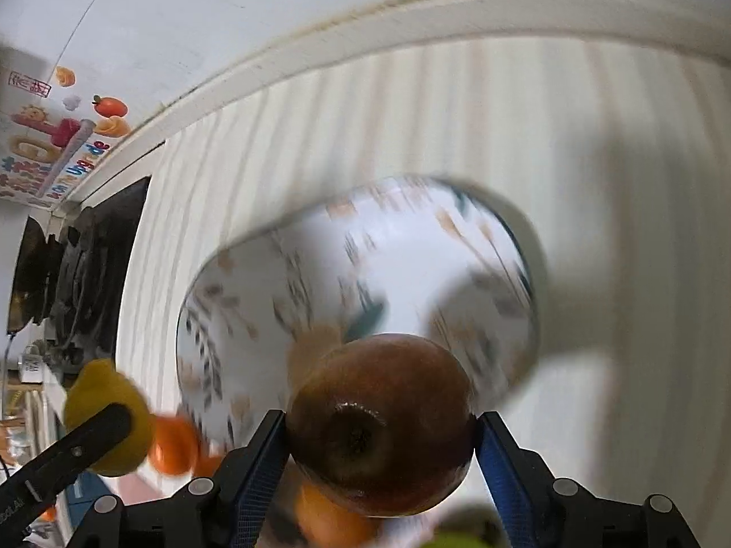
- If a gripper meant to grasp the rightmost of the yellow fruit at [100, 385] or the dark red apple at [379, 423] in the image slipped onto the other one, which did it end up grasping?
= the yellow fruit
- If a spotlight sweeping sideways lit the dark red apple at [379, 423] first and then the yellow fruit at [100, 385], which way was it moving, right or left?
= left
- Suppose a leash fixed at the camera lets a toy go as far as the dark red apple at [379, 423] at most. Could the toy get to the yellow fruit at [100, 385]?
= no
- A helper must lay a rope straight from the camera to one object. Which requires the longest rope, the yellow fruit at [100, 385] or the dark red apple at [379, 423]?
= the yellow fruit
